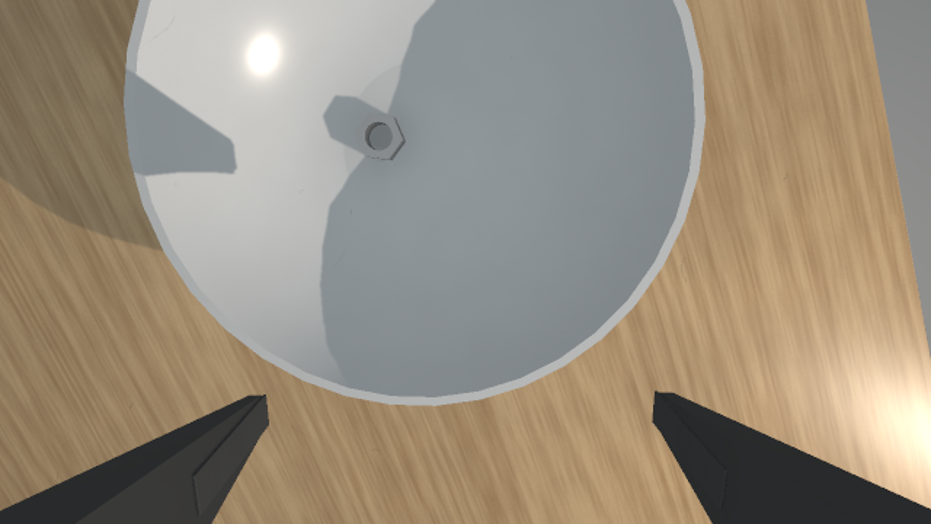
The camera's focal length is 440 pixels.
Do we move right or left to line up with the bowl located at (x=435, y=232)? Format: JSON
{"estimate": "left"}
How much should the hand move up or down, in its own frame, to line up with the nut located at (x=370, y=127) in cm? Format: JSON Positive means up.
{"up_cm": 7.2}
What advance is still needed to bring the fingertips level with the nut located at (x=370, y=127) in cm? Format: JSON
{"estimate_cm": 8.0}
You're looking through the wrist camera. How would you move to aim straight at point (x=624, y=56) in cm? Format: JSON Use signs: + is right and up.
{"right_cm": 5.4, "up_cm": 9.3}
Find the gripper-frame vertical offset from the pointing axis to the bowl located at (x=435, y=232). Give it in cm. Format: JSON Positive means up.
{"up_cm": 3.1}
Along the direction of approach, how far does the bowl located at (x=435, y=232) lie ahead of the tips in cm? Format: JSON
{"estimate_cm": 8.4}
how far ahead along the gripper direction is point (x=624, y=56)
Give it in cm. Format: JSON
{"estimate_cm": 5.8}
